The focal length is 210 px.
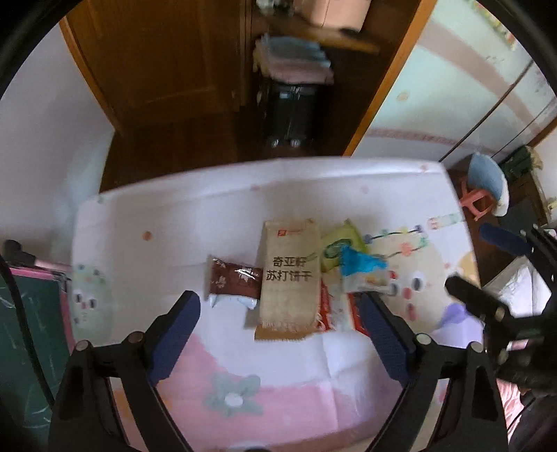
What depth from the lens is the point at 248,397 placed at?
19.1 cm

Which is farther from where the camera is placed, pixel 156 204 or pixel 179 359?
pixel 156 204

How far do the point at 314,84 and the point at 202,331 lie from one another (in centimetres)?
89.6

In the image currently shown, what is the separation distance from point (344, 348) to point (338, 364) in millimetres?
20

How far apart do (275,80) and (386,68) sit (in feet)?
1.394

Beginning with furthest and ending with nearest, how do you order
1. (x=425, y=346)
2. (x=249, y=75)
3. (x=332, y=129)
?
(x=249, y=75) > (x=332, y=129) > (x=425, y=346)

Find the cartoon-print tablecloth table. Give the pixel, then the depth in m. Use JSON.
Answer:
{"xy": [243, 347], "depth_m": 0.208}

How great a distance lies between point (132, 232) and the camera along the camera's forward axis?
0.757 feet

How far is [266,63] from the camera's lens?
632mm

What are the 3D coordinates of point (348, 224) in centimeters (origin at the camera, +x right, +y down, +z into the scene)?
(8.6, -1.4, 24.9)

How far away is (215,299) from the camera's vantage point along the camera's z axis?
21.9 centimetres

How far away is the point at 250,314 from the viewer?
219 millimetres

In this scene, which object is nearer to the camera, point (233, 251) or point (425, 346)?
point (425, 346)

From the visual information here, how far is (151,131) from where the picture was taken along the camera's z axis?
1.041m

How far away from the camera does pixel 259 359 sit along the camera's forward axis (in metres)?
0.205

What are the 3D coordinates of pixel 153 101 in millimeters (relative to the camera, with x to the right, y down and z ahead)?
(-702, -768, 889)

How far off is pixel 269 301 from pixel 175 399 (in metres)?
0.176

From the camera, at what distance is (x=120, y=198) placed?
0.242 m
